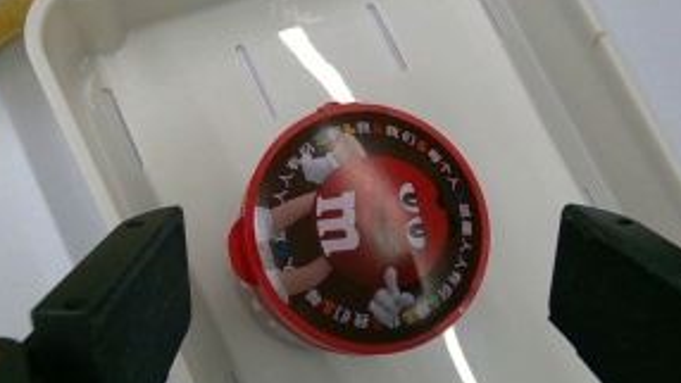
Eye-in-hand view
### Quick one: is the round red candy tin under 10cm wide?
yes

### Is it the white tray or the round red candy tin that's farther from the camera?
the white tray

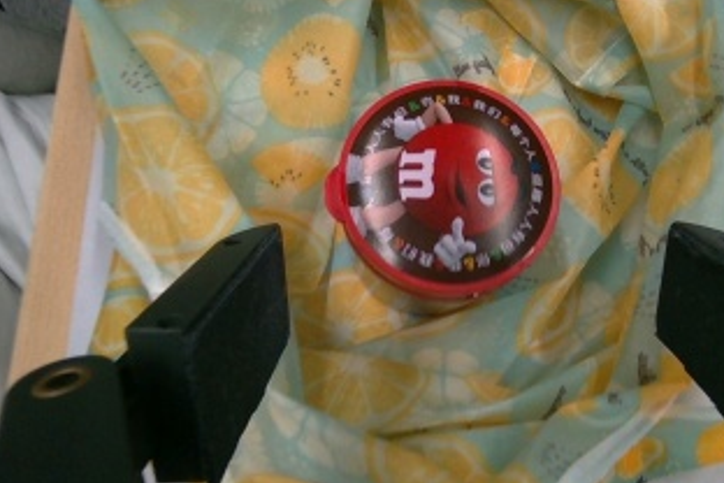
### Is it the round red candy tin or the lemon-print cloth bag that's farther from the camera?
the lemon-print cloth bag

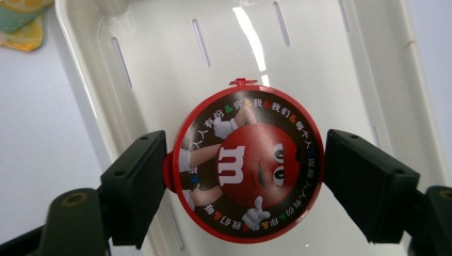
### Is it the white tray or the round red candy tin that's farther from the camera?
the white tray

